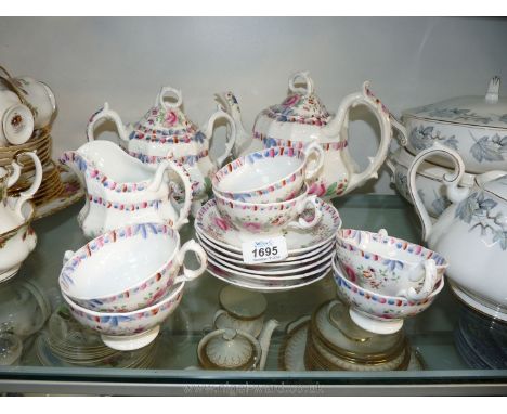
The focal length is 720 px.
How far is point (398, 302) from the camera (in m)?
0.646
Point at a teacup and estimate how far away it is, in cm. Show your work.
Location: (128, 268)
Edges: (60, 285), (203, 249)
Apparent size = √((203 - 60)² + (285 - 249)²) = 147 px
Actual size ≈ 14.3 cm
Distance from the camera = focal length × actual size / apparent size = 720 × 14.3 / 147 = 70.0 cm
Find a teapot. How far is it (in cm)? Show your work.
Location: (314, 128)
Edges: (217, 98), (386, 154)
Apparent size = √((386 - 217)² + (154 - 98)²) = 178 px
Actual size ≈ 19.9 cm
Distance from the camera = focal length × actual size / apparent size = 720 × 19.9 / 178 = 80.5 cm
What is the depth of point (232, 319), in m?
0.723
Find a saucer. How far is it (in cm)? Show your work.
Location: (290, 235)
Edges: (195, 228), (335, 232)
Apparent size = √((335 - 195)² + (232 - 228)²) = 140 px
Actual size ≈ 14.5 cm
Distance from the camera = focal length × actual size / apparent size = 720 × 14.5 / 140 = 74.6 cm
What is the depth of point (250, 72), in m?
0.901
